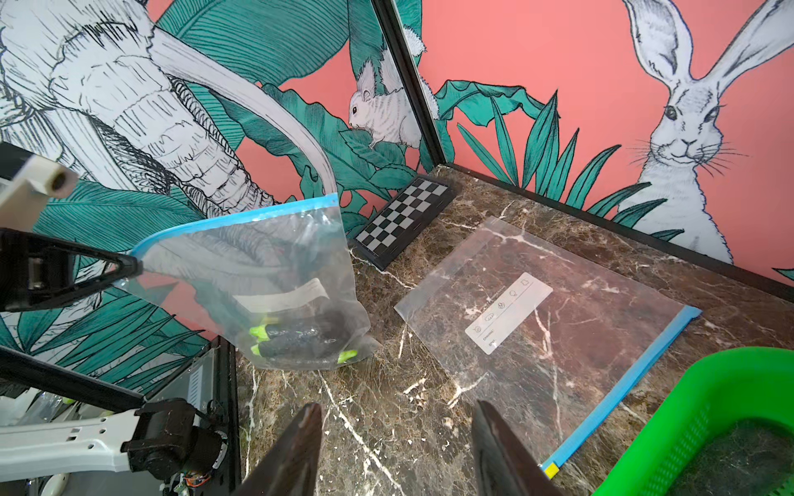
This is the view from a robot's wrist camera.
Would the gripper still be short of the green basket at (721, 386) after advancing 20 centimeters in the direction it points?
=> No
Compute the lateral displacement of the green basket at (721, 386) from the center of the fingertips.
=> Something like 26.6 centimeters to the right.
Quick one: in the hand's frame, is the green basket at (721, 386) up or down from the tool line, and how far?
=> Shift 10.2 centimeters down.
